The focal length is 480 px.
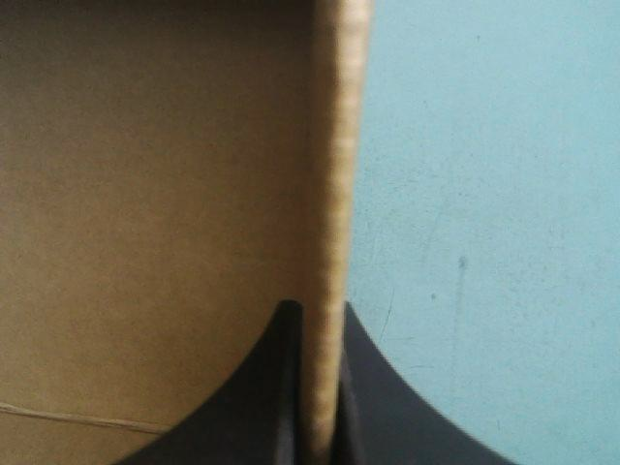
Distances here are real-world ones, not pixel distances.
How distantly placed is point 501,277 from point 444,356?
8.1 centimetres

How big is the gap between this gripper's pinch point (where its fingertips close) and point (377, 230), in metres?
0.276

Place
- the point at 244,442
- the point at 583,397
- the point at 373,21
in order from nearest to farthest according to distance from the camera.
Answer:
1. the point at 244,442
2. the point at 583,397
3. the point at 373,21

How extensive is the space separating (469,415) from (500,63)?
30.6cm

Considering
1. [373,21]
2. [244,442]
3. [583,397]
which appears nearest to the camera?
[244,442]

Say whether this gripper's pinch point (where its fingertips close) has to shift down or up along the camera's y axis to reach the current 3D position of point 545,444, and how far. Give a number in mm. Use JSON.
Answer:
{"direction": "down", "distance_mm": 143}

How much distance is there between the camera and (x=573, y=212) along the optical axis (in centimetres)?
41.2

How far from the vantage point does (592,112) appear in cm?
44.0

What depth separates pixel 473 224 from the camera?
15.80 inches

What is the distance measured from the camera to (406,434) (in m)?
0.067

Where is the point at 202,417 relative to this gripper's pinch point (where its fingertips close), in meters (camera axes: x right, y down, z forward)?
(-0.017, -0.002, -0.052)

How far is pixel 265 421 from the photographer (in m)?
0.070

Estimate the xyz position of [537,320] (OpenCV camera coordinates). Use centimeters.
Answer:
(18.2, 8.8, 38.4)

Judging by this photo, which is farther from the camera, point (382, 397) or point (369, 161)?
point (369, 161)

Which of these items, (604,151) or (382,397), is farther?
(604,151)

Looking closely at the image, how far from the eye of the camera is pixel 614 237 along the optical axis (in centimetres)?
40.8

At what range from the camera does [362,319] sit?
0.373 m

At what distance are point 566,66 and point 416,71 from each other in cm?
14.4

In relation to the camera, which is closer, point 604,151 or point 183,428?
point 183,428

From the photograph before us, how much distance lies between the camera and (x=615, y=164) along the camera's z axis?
428mm

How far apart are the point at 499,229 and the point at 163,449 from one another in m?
0.384

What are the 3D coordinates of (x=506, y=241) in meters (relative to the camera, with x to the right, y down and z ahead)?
(0.164, 0.026, 0.400)

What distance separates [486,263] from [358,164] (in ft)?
0.435

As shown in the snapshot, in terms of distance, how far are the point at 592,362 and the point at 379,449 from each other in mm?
391

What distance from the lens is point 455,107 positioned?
42.9cm

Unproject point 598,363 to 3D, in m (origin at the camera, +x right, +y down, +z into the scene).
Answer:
(0.227, 0.121, 0.378)

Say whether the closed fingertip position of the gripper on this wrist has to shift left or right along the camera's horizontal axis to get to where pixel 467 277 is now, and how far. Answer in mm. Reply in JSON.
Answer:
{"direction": "right", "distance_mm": 127}
